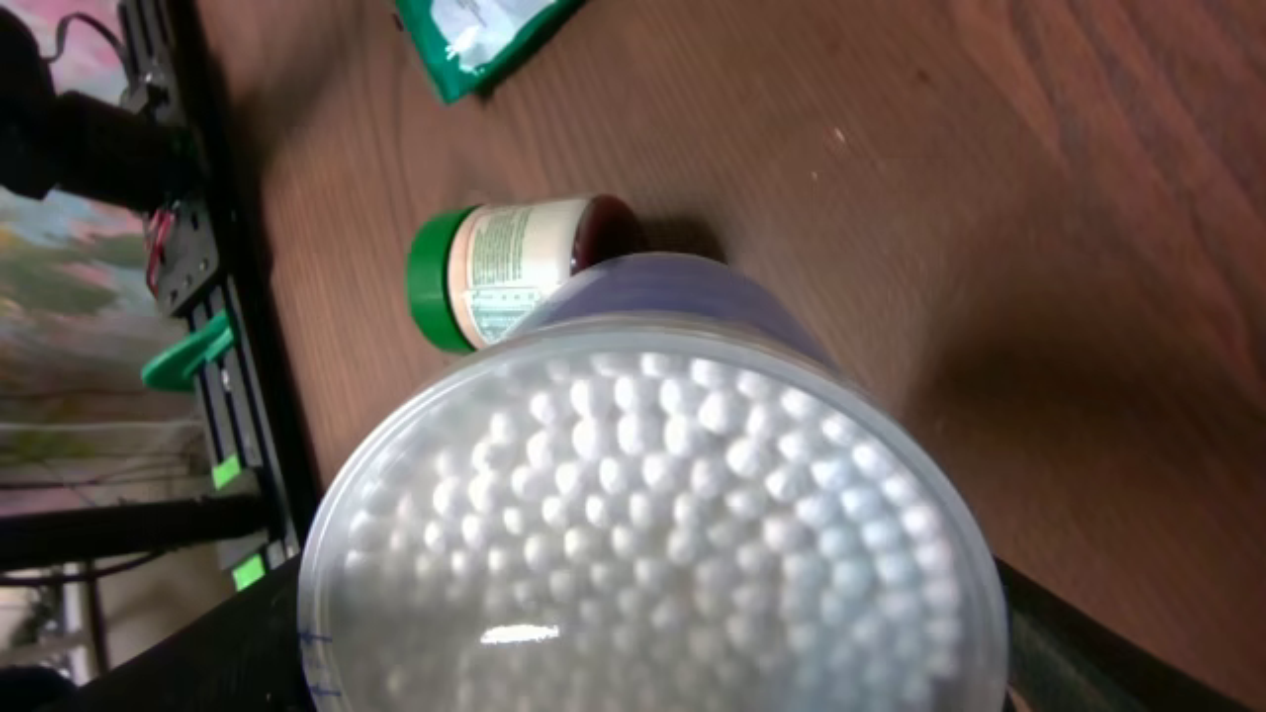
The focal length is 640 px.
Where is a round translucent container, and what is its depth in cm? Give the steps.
Position in the image: (635, 527)
Edge pixels: (319, 513), (968, 513)
Span in pixels = 968 - 319 = 649 px
True span ≈ 7.2 cm
Depth = focal length · true span / span in pixels = 640 · 7.2 / 649 = 7.1 cm
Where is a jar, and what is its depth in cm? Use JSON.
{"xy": [499, 254], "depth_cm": 24.0}
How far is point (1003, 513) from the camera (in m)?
0.213
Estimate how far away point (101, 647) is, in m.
2.120
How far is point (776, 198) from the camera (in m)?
0.261
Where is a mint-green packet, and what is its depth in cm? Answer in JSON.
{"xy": [477, 36], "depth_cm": 33.1}
